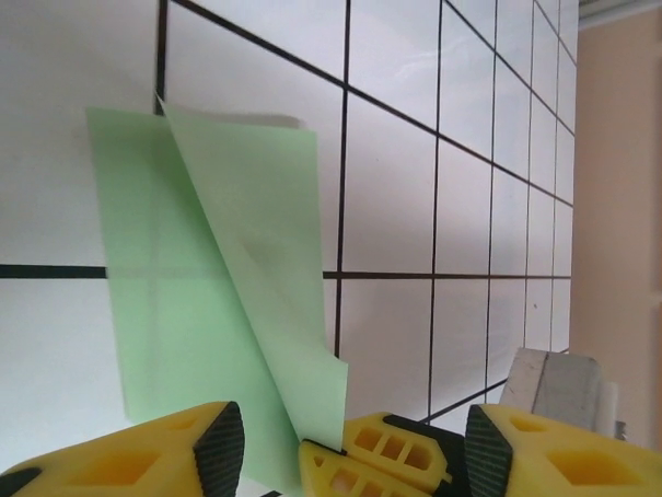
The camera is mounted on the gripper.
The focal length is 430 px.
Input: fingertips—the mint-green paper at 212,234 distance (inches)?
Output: The distance separating the mint-green paper at 212,234 from the fingertips is 4.1 in.
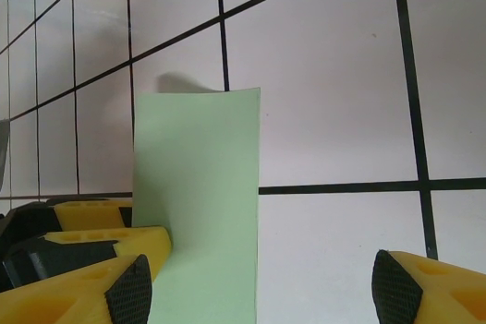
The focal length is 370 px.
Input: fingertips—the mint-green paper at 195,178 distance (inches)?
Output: The distance separating the mint-green paper at 195,178 from the fingertips is 5.3 in.
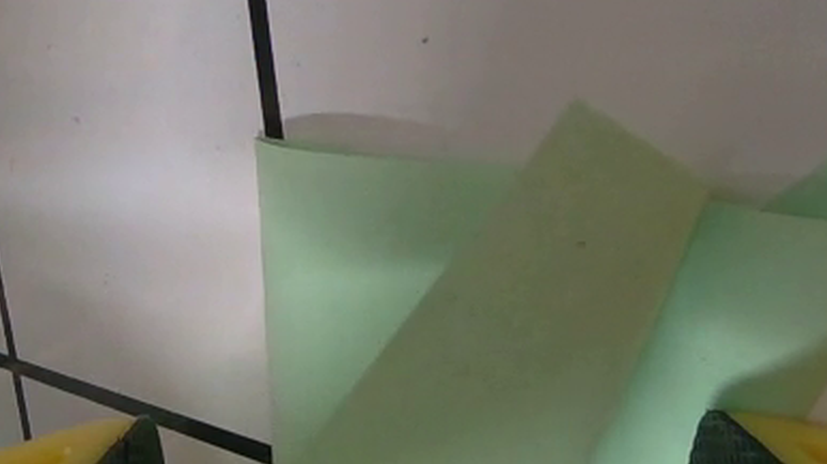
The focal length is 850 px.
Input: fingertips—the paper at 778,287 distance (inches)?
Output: The distance separating the paper at 778,287 from the fingertips is 1.6 in.
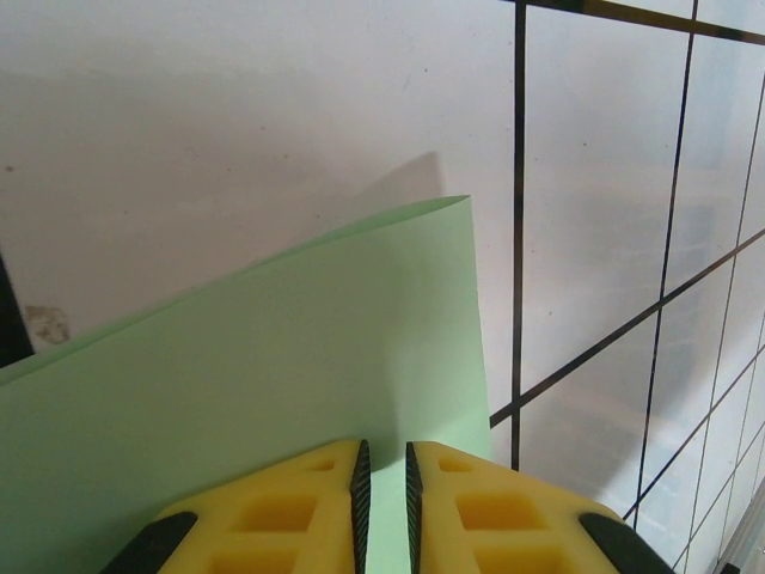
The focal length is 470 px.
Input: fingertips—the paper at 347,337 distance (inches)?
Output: The distance separating the paper at 347,337 from the fingertips is 1.1 in.
